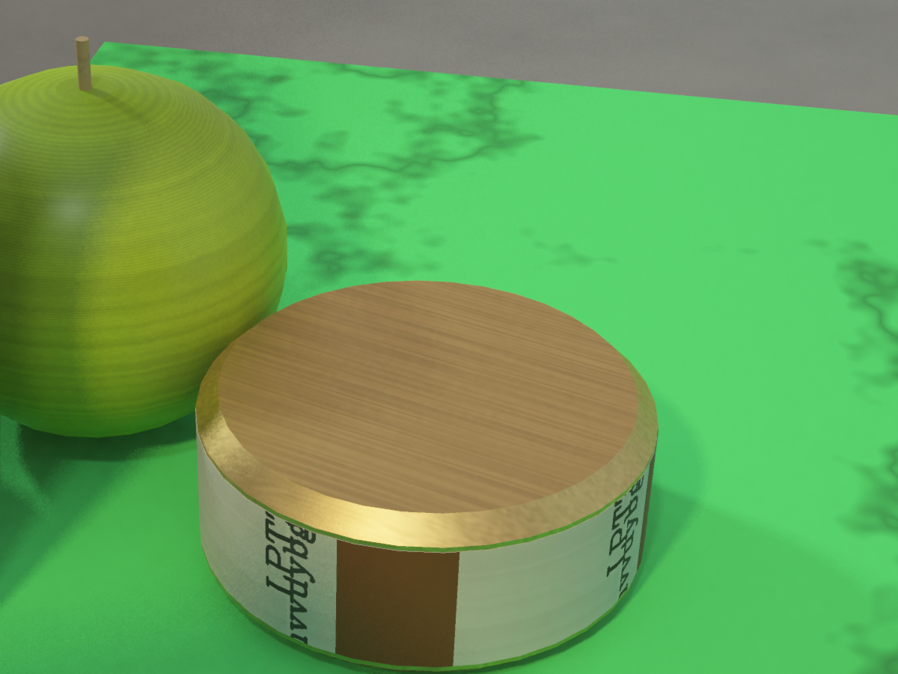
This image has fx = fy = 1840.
Operator: Say the depth of pixel (353, 448). I need it in cm.
Robot: 31.9
Operator: distance from camera to the can located at (424, 475), in cm?
Robot: 31.4
Operator: camera distance: pixel (590, 20) less than pixel (291, 290)?
Robot: No
Operator: Need depth of pixel (85, 132) from the camera. I need it in cm.
Robot: 34.3
